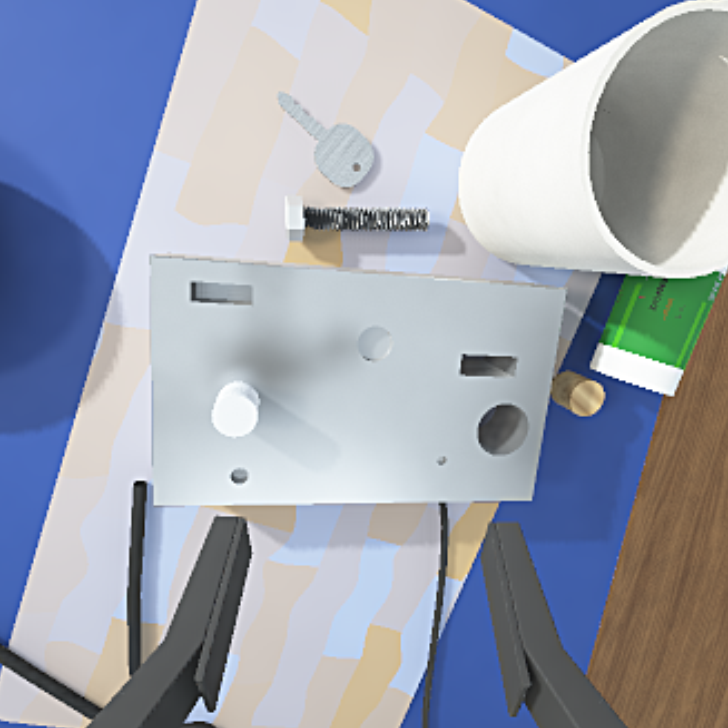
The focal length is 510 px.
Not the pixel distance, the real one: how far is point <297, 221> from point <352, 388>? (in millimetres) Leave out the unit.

84

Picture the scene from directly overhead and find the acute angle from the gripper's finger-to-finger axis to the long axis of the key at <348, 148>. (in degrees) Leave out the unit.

39

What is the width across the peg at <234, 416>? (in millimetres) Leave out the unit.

18

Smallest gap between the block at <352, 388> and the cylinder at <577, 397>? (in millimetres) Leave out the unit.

24

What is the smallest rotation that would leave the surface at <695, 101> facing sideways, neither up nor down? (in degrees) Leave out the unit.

0

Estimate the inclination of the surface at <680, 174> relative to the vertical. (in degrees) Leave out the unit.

0

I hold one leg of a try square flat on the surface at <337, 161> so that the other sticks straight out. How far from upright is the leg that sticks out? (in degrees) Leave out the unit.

0

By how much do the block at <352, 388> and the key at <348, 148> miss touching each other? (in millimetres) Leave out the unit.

40

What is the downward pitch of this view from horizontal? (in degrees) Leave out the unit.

74

